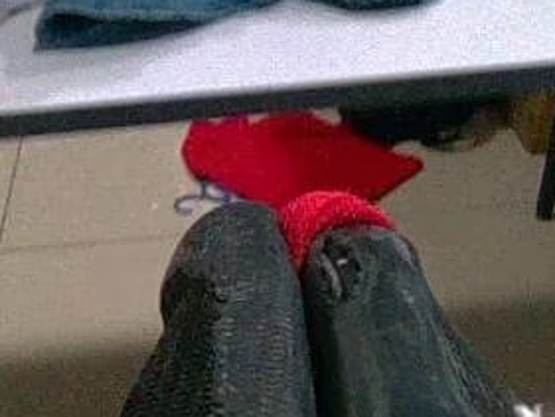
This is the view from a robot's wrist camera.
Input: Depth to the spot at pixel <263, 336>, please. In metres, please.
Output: About 0.07 m.
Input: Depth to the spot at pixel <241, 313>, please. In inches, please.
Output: About 3 in.
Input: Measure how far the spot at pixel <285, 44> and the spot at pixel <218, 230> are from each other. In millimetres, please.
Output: About 361 mm.
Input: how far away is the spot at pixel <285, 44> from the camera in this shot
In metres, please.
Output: About 0.43 m.
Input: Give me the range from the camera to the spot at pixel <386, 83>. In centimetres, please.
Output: About 41 cm.
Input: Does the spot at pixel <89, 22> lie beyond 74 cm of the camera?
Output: No.
